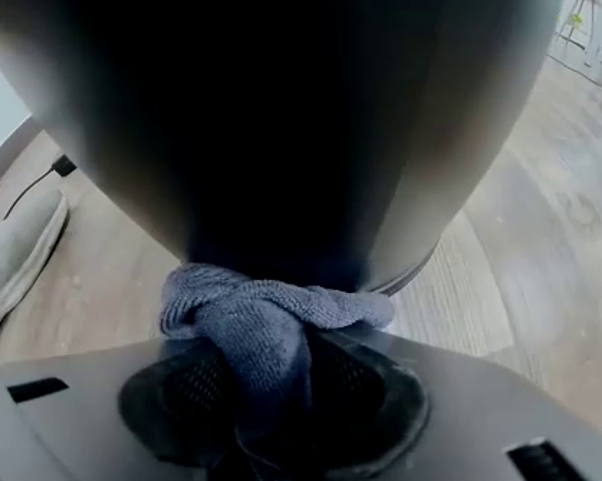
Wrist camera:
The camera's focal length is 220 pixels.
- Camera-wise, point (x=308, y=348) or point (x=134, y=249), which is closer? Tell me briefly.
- Point (x=308, y=348) is nearer the lens.
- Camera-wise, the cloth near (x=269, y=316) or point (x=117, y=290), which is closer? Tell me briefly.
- The cloth near (x=269, y=316) is nearer the lens.
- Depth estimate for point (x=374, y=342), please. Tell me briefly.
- It's roughly 7.9 cm from the lens.
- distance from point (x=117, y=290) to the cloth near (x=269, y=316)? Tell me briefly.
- 14.1 cm or so.
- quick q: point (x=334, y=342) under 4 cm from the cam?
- No.
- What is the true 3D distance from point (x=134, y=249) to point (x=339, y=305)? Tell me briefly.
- Best guess: 16.7 cm.
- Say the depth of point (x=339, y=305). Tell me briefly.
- I'd estimate 9.6 cm.
